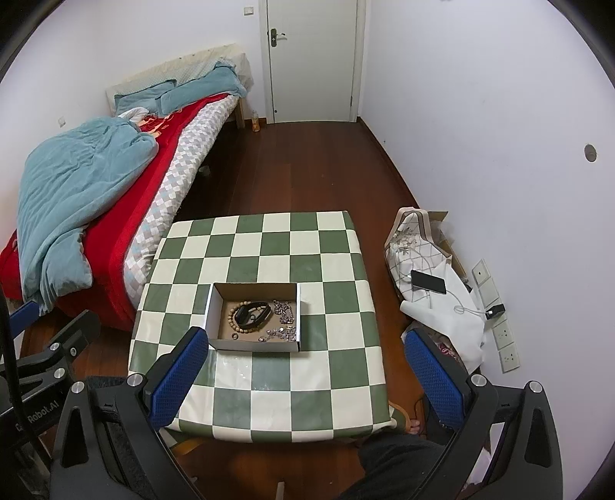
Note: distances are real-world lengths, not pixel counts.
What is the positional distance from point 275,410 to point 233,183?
58.63 inches

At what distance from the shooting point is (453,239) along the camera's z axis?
948mm

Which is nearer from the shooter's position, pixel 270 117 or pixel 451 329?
pixel 451 329

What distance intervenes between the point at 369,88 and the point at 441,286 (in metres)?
1.910

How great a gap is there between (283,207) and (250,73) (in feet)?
5.024

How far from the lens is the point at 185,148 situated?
951mm

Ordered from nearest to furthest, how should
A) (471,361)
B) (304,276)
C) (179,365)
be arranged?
(179,365) → (304,276) → (471,361)

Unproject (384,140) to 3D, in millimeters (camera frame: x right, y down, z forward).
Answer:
(627, -970, 1650)

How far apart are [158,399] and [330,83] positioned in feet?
8.319

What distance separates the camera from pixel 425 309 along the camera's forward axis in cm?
72.6

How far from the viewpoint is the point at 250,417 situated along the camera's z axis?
0.370 metres

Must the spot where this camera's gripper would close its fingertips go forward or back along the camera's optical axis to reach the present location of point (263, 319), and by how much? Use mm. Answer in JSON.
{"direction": "forward", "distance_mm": 347}

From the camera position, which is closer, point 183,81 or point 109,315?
point 109,315

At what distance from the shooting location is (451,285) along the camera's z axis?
0.810 m

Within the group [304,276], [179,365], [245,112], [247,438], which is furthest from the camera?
[245,112]

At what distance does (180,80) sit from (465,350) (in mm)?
2773

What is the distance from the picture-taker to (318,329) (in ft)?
1.580

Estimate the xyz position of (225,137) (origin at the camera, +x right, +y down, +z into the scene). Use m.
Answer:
(-0.793, -1.225, 2.015)

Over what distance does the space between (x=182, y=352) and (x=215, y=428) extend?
404 mm

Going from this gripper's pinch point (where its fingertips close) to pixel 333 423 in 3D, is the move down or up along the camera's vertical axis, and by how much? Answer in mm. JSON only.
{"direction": "down", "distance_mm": 264}

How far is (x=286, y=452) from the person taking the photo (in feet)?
2.095

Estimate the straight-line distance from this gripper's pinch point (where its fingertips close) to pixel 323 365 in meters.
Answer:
0.351

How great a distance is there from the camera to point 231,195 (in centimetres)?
144.9

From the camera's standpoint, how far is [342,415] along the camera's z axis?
37.3cm

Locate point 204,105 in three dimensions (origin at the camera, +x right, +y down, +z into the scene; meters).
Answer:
(-0.741, -1.139, 1.337)

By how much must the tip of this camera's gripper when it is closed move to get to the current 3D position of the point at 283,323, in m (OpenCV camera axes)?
(-0.048, 0.094, 0.357)

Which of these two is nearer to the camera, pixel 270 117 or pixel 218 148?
pixel 218 148
